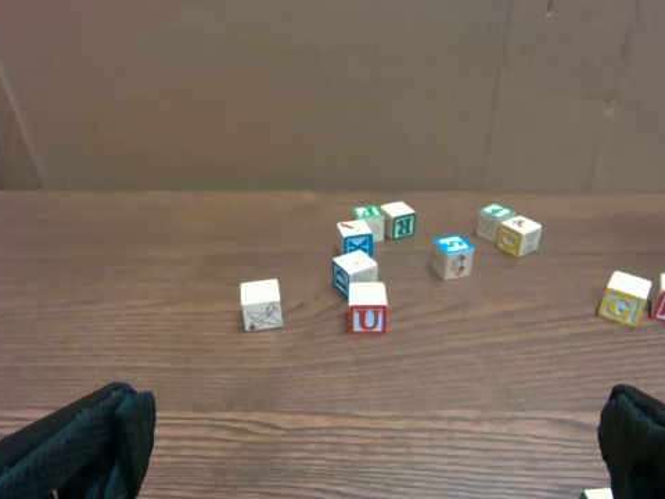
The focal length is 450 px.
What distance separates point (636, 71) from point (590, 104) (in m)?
0.060

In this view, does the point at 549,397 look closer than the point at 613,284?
Yes

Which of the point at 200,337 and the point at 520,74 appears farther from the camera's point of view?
the point at 520,74

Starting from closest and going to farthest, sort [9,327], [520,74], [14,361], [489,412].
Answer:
[489,412]
[14,361]
[9,327]
[520,74]

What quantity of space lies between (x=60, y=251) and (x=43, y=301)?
0.096 metres

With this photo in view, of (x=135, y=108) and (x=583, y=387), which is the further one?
(x=135, y=108)

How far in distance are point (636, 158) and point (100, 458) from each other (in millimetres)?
683

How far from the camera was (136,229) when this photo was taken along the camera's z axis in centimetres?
54.0

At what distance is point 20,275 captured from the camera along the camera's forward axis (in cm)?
46.4

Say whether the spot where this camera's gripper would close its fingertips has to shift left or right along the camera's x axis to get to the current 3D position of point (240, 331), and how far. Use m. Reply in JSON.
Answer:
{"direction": "left", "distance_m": 0.079}

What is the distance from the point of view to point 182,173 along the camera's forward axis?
25.92 inches

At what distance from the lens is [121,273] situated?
0.456 metres

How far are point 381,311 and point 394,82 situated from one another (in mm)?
331

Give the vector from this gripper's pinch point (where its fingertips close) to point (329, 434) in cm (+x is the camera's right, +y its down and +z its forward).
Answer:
(-0.7, 8.2, 18.7)

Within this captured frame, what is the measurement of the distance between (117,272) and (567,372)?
416mm

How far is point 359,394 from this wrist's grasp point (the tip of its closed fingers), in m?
0.224

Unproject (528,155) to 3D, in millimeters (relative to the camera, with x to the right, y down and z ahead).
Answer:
(263, -125, 586)

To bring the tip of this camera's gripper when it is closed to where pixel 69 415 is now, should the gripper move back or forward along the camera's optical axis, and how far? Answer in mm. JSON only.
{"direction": "back", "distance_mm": 19}

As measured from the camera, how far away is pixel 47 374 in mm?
341

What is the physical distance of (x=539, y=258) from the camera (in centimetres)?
45.1

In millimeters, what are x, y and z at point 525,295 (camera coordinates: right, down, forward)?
(176, 42, 398)

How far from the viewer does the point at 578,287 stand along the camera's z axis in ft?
1.327

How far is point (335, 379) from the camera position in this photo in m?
0.323

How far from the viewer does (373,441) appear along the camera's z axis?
0.905 feet

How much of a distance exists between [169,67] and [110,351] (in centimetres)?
38.4

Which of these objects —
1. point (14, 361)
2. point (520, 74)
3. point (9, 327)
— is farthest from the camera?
point (520, 74)

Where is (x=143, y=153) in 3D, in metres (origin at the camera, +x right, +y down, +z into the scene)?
(-0.264, -0.135, 0.649)
